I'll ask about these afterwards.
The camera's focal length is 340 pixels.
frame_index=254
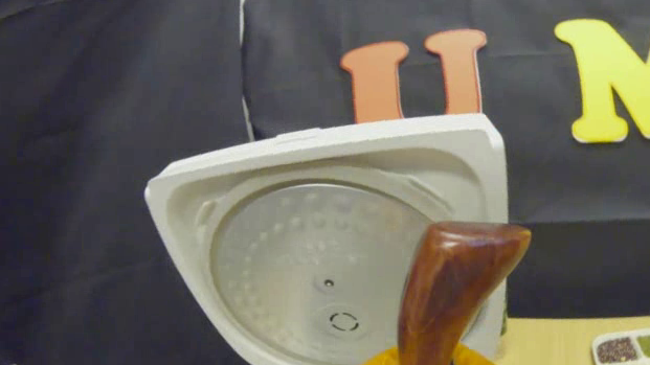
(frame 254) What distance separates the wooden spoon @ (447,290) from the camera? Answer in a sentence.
Its depth is about 81 mm.
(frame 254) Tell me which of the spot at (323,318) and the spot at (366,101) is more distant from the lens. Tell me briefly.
Looks like the spot at (366,101).
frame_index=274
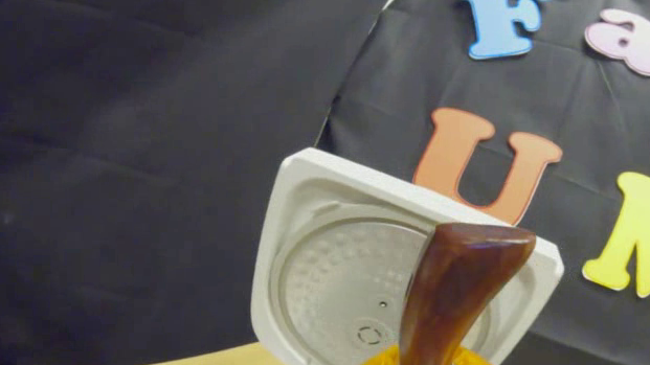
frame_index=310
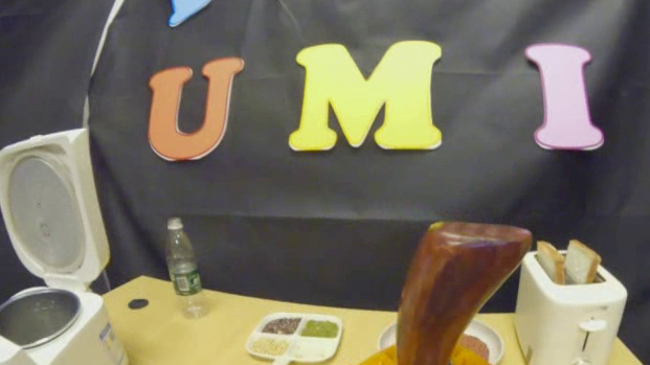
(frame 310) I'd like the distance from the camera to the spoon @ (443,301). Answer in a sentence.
The depth is 82 mm.
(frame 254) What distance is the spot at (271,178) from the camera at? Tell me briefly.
About 190 mm from the camera.
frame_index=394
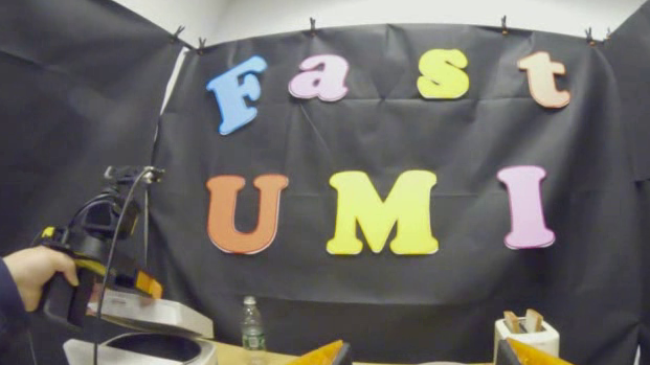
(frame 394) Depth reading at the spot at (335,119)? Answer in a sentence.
The spot at (335,119) sits about 1200 mm away.
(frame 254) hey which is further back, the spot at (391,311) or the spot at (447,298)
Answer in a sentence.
That's the spot at (391,311).
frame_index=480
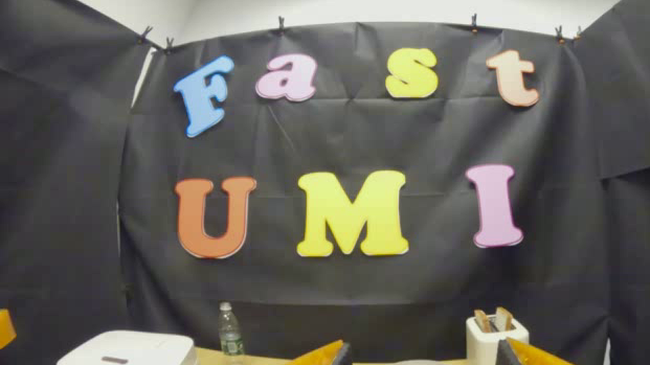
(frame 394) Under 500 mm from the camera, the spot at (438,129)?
Nope
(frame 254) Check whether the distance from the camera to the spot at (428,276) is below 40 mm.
Nope
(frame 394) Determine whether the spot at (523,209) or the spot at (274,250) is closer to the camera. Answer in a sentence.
The spot at (523,209) is nearer.
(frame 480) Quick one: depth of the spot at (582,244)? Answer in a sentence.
It's 876 mm away.
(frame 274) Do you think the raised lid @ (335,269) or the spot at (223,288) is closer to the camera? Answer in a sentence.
The raised lid @ (335,269) is in front.
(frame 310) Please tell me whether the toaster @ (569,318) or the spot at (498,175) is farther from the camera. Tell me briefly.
The spot at (498,175), I'd say.
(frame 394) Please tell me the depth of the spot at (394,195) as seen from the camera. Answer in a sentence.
It's roughly 1092 mm from the lens.
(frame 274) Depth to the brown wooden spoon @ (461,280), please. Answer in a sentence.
I'd estimate 79 mm.
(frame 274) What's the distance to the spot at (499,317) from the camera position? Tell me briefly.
218 mm.
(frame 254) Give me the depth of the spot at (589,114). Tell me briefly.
Depth: 477 mm.
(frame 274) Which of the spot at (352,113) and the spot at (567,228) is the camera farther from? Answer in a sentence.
The spot at (352,113) sits farther back.
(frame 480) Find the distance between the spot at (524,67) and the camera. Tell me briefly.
1128 mm or so.
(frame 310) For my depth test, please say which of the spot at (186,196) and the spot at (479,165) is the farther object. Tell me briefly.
The spot at (186,196).
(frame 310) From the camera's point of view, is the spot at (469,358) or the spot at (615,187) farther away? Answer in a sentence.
The spot at (615,187) sits farther back.
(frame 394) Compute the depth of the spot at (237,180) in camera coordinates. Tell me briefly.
About 1180 mm from the camera.
